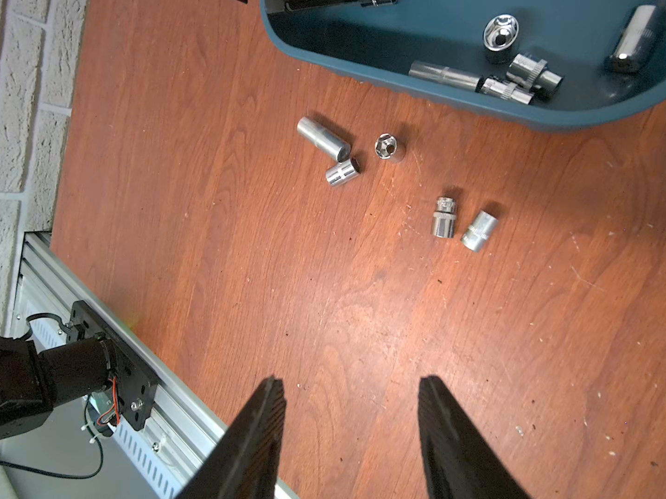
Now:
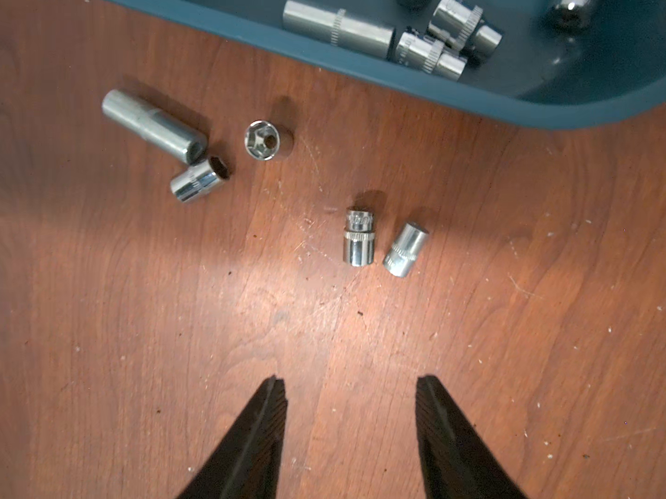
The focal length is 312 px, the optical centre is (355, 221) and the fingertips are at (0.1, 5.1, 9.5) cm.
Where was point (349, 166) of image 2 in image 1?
[443, 169]
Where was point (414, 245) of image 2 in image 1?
[486, 225]
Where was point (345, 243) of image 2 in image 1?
[432, 221]
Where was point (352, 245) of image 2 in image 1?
[438, 221]
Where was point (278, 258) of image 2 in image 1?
[384, 232]
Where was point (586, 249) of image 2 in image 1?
[648, 250]
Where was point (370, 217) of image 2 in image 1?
[453, 203]
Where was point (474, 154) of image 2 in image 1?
[542, 164]
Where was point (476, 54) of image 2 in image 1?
[544, 92]
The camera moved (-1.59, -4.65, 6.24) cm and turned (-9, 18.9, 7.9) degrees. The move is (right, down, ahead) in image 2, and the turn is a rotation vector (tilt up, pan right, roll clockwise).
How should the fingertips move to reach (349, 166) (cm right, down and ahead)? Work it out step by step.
Same point in image 1: (443, 169)
Lens distortion: small
Corrected for the turn = (443, 169) rotated by (9, -18.9, -7.9) degrees = (328, 114)
Disparity in y = 114 - 166 = -52 px
Pixels from centre = 114 - 221 = -107 px
Depth = (focal length * move down - pixels from centre * move ahead) / disparity = (312 * (-4.65) - (-107) * 6.24) / (-52) = (-1450.8 - (-667.68)) / (-52) = -783.12 / (-52) = 15.1 cm
Right of the camera ≈ -0.3 cm
Down from the camera ≈ -2.4 cm
From the fingertips = (right, down, depth) - fingertips = (-0.3, -2.4, 15.1) - (0.1, 5.1, 9.5) = (-0.4, -7.5, 5.6) cm
Between the fingers? no
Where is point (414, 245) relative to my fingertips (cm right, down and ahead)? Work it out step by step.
Same point in image 1: (486, 225)
Lens distortion: small
Corrected for the turn = (486, 225) rotated by (9, -18.9, -7.9) degrees = (373, 167)
Disparity in y = 167 - 245 = -78 px
Pixels from centre = 167 - 221 = -54 px
Depth = (focal length * move down - pixels from centre * move ahead) / disparity = (312 * (-4.65) - (-54) * 6.24) / (-78) = (-1450.8 - (-336.96)) / (-78) = -1113.84 / (-78) = 14.3 cm
Right of the camera = (x - centre x) * depth / focal length = (414 - 355) * 14.3 / 312 = 2.7 cm
Down from the camera = (y - centre y) * depth / focal length = (245 - 221) * 14.3 / 312 = 1.1 cm
From the fingertips = (right, down, depth) - fingertips = (2.7, 1.1, 14.3) - (0.1, 5.1, 9.5) = (2.6, -4.0, 4.8) cm
Between the fingers? no
